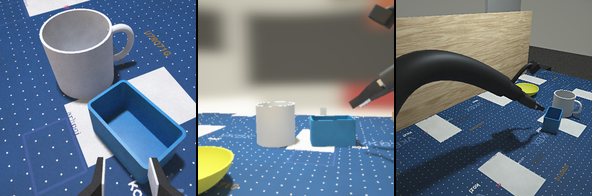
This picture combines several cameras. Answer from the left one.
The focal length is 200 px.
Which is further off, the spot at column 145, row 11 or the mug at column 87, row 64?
The spot at column 145, row 11, it's more distant.

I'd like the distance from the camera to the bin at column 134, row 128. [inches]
Around 10.2 in.

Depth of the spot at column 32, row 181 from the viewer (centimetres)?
23.5 cm or so.

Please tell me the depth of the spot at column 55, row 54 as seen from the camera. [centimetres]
The spot at column 55, row 54 sits about 23.4 cm away.

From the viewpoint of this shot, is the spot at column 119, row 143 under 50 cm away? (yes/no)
Yes.

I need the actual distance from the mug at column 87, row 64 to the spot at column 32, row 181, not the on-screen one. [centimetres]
15.1 cm

